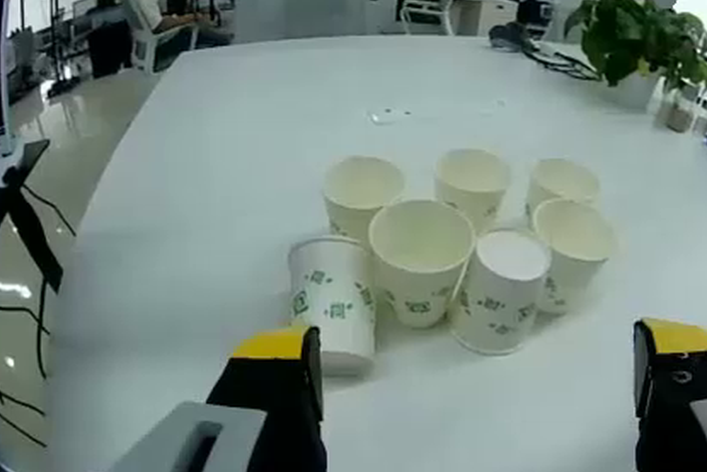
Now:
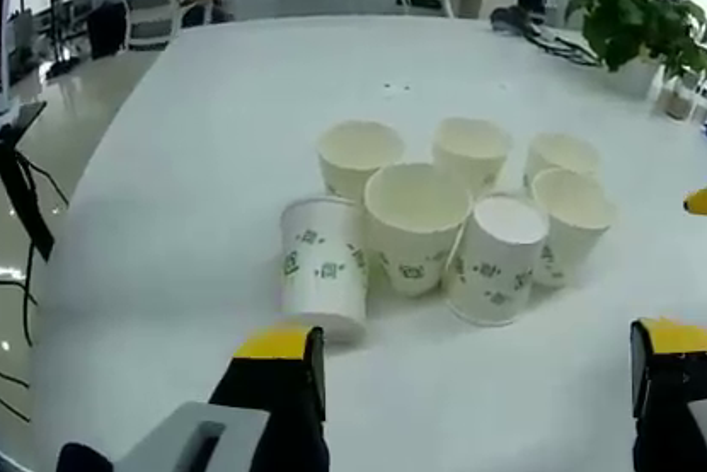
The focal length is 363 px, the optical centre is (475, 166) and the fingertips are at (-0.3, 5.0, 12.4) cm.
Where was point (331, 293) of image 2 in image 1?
[340, 332]
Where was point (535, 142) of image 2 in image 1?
[536, 170]
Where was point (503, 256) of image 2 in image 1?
[506, 291]
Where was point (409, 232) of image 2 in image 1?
[414, 272]
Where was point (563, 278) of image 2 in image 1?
[565, 305]
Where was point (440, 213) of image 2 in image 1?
[443, 252]
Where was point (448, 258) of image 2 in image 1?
[453, 292]
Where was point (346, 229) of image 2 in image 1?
[353, 267]
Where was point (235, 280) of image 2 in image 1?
[242, 314]
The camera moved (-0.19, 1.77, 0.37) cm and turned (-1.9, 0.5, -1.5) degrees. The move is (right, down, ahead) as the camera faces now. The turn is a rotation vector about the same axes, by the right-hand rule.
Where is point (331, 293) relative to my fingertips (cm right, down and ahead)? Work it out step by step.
In image 1: (340, 332)
Lens distortion: too large to triangulate
Estimated depth ≈ 19.4 cm
Right of the camera ≈ -8.6 cm
Down from the camera ≈ 7.6 cm
From the fingertips = (right, down, depth) - fingertips = (-8.6, 7.6, 19.4) - (-0.3, 5.0, 12.4) = (-8.3, 2.6, 7.0) cm
Would closing now pinch that exact spot? no
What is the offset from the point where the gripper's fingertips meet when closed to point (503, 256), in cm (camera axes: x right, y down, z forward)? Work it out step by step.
In image 1: (506, 291)
Lens distortion: too large to triangulate
Estimated depth ≈ 22.7 cm
Right of the camera ≈ 1.8 cm
Down from the camera ≈ 5.8 cm
From the fingertips = (right, down, depth) - fingertips = (1.8, 5.8, 22.7) - (-0.3, 5.0, 12.4) = (2.1, 0.8, 10.3) cm
Would closing now pinch that exact spot? no
